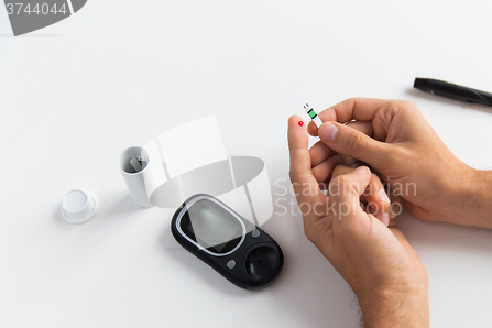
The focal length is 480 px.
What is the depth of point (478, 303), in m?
0.339
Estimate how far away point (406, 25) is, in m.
0.467
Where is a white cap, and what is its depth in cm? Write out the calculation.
Pixel: (78, 206)
Endpoints: (62, 215), (95, 198)
Size in the image = √((95 − 62)² + (215 − 198)²) = 37 px
Physical size ≈ 2.8 cm
Depth = focal length × physical size ÷ size in the image = 480 × 2.8 ÷ 37 = 36.3 cm
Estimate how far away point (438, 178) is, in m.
0.363
